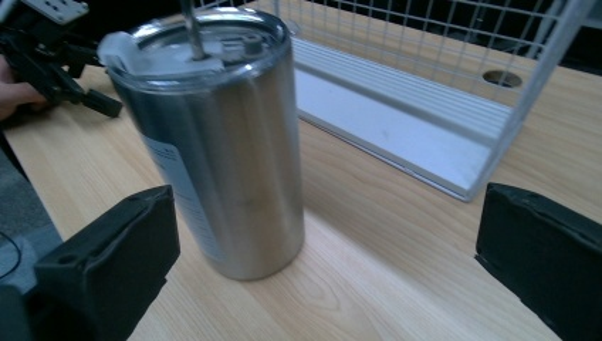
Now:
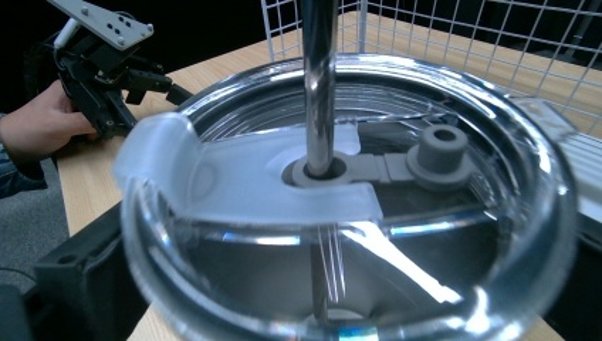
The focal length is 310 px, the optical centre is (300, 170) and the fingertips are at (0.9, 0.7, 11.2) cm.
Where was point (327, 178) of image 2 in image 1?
[203, 59]
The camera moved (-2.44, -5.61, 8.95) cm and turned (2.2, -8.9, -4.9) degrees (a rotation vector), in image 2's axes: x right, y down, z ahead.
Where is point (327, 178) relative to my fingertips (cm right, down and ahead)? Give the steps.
In image 1: (203, 59)
Lens distortion: small
With the camera's turn undone = (203, 59) rotated by (-2.2, 8.9, 4.9) degrees = (263, 70)
Parallax in y = 70 - 178 = -108 px
Pixels from centre = 70 - 170 = -100 px
Depth = (focal length * move down - pixels from centre * move ahead) / parallax = (310 * (-5.61) - (-100) * 8.95) / (-108) = (-1739.1 - (-895)) / (-108) = -844.1 / (-108) = 7.8 cm
Right of the camera = (x - centre x) * depth / focal length = (327 - 300) * 7.8 / 310 = 0.7 cm
Down from the camera = (y - centre y) * depth / focal length = (178 - 170) * 7.8 / 310 = 0.2 cm
Offset = (right, down, depth) - fingertips = (0.7, 0.2, 7.8) - (0.9, 0.7, 11.2) = (-0.2, -0.5, -3.4) cm
Is that point where the fingertips would close? maybe
